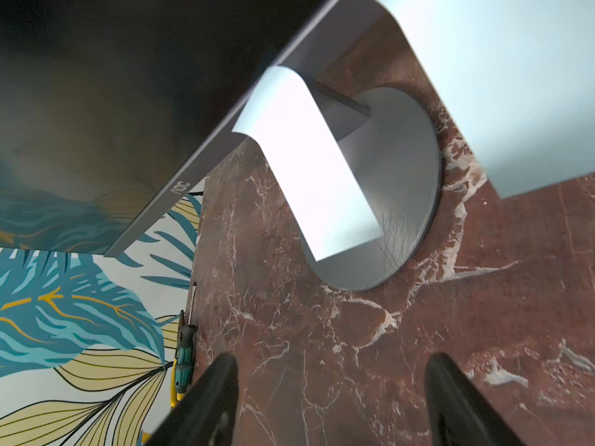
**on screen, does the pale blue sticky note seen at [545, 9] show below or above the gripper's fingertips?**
Above

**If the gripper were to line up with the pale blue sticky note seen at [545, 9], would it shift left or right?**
Right

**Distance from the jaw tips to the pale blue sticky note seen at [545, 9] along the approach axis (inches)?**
0.8 in

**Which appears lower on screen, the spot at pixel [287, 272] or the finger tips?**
The finger tips

